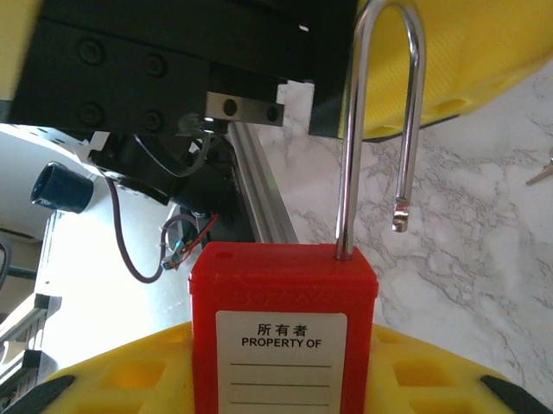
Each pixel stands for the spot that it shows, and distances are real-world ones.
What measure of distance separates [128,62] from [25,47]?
0.02 meters

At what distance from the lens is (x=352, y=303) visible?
6.8 cm

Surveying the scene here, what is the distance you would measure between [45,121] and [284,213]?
11.39 inches

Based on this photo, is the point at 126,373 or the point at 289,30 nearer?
the point at 126,373

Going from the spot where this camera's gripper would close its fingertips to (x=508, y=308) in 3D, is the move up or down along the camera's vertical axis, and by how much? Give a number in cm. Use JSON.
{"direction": "down", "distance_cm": 2.6}

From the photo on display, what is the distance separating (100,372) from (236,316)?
0.092ft

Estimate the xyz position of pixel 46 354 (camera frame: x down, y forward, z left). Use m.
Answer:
(0.257, 0.595, 0.407)

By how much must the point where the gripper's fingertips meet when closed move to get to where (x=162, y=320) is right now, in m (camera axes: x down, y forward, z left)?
(0.103, 0.333, 0.144)

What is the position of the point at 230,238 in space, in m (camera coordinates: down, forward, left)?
(0.033, 0.396, 0.053)

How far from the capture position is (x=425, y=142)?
0.29 m

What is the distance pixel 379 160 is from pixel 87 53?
0.878ft

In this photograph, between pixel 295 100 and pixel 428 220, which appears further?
pixel 295 100

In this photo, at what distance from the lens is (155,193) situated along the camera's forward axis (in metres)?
0.34

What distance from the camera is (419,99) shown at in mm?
83

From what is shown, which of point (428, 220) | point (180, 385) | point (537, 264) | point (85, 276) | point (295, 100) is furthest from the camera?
point (85, 276)

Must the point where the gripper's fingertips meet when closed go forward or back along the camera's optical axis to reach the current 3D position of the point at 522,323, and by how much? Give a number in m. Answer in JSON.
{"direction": "forward", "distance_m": 0.111}

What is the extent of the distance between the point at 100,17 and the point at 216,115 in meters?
0.04

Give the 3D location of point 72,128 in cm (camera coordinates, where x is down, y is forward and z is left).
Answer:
(-2.0, 8.2, 4.9)

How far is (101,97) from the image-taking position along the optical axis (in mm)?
84

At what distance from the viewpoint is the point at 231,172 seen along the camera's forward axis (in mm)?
435

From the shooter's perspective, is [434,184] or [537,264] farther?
[434,184]

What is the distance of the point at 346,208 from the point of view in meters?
0.08

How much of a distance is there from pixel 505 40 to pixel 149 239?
50.8 centimetres

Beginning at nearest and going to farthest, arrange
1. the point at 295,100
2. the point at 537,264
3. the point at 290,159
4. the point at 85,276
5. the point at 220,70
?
the point at 220,70 → the point at 537,264 → the point at 290,159 → the point at 295,100 → the point at 85,276

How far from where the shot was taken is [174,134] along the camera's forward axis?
9.8 cm

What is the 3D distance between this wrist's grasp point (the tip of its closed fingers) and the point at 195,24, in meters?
0.09

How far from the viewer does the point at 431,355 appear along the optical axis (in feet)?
0.23
